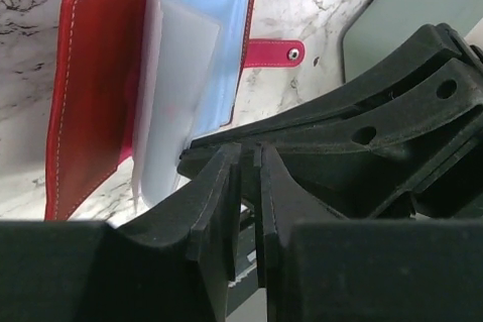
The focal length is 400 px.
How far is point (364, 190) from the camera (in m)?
0.169
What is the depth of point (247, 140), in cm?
16.7
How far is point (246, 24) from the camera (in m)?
0.255
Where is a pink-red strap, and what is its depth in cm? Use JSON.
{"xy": [264, 52], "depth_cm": 29.2}
